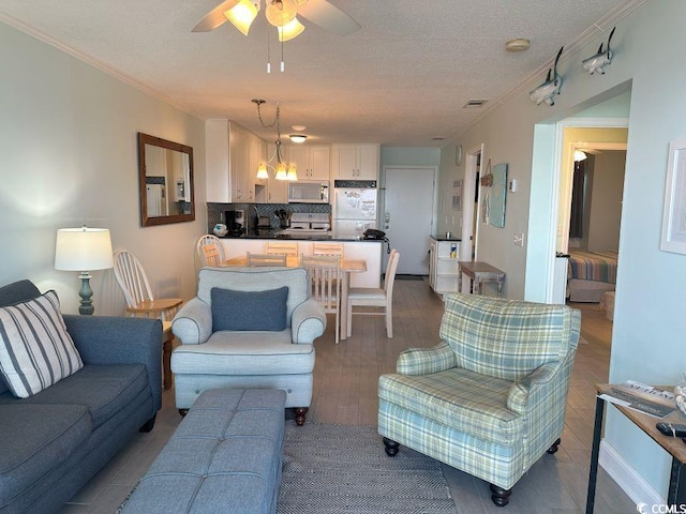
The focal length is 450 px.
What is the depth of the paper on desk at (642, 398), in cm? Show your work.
Opposite edges: (608, 387), (676, 409)
Real span ≈ 25.6 cm
Span in pixels = √((676 − 608)² + (409 − 387)²) = 71 px
Depth = focal length × real span ÷ span in pixels = 450 × 25.6 ÷ 71 = 162.3 cm
